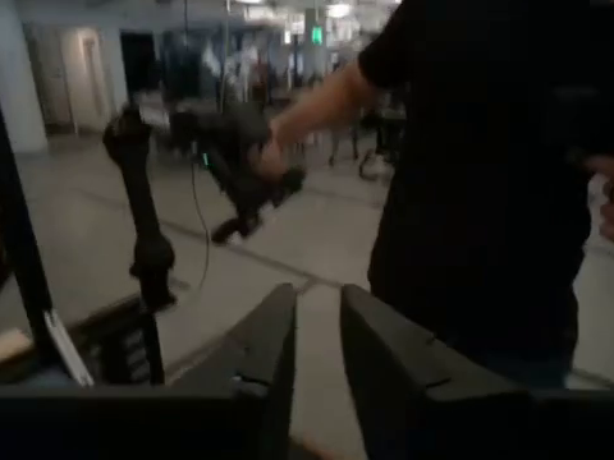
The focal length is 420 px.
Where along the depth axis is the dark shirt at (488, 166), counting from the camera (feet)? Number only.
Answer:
1.7
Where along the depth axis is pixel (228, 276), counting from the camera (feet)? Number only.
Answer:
9.2
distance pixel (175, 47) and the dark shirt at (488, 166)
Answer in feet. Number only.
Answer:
19.4
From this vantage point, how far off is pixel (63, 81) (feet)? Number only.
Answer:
18.2
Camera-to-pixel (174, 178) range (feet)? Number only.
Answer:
16.6
